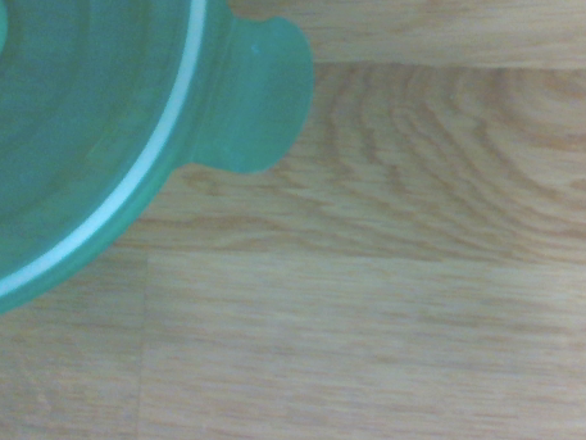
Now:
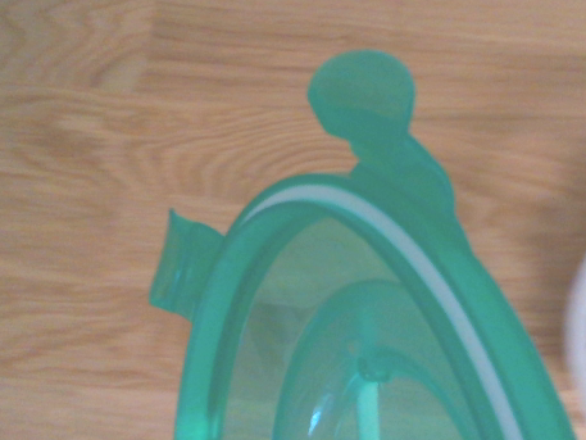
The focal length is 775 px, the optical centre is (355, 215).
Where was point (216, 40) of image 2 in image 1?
out of view
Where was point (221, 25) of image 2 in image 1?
out of view
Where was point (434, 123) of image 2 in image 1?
out of view
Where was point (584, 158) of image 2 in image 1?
out of view
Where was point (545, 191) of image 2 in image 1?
out of view
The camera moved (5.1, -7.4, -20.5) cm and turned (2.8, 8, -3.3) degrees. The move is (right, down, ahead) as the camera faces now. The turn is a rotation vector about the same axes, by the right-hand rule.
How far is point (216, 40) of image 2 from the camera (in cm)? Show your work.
In image 1: out of view, so can't triangulate
Estimated depth ~ 41.0 cm
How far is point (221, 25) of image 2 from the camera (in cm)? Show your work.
In image 1: out of view, so can't triangulate
Estimated depth ~ 41.1 cm
